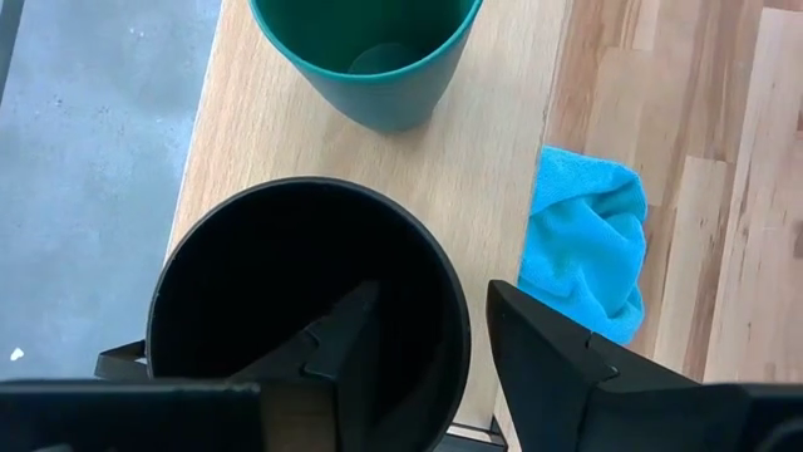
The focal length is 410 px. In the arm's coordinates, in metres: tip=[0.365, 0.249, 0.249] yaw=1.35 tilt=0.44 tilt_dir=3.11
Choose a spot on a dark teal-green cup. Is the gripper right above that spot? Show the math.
Dark teal-green cup: at (374, 49)
Where the gripper would land: (441, 282)
Offset right in the picture ≈ -0.037 m
Offset up in the picture ≈ 0.131 m
Picture right, in the arm's axes = (cos(yaw), sin(yaw)) = (cos(1.35), sin(1.35)) = (0.219, 0.976)
Picture up, in the arm's axes = (-sin(yaw), cos(yaw)) = (-0.976, 0.219)
Move = offset right · picture right + offset up · picture up = -0.037 · (0.219, 0.976) + 0.131 · (-0.976, 0.219) = (-0.136, -0.007) m
Goal = tip + move = (0.365, 0.249) + (-0.136, -0.007) = (0.229, 0.242) m
Distance to move = √((-0.136)² + (-0.007)²) = 0.136 m
Lined up (within 0.02 m)? 0.136 ≥ 0.02, so no
